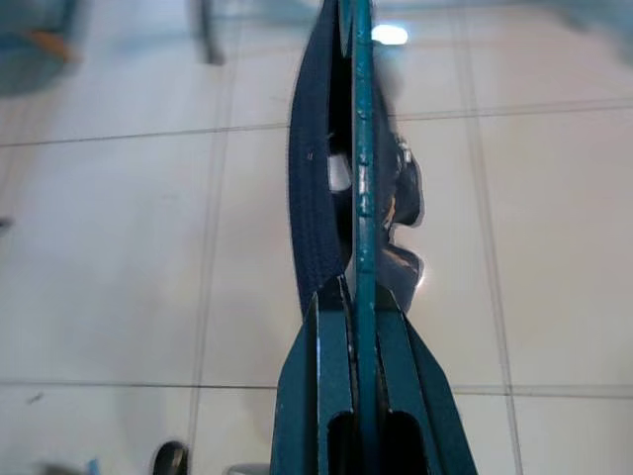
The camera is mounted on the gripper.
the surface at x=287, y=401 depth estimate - 2.8 in
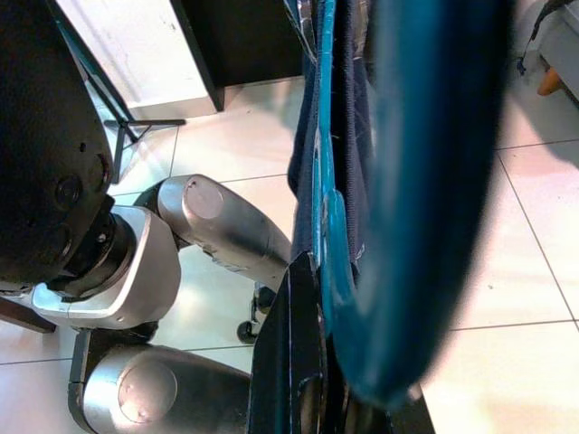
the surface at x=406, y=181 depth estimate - 1.9 in
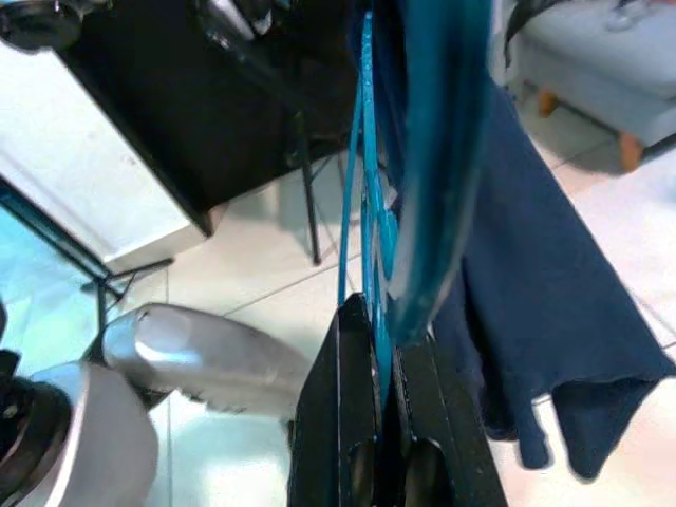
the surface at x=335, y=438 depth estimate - 2.5 in
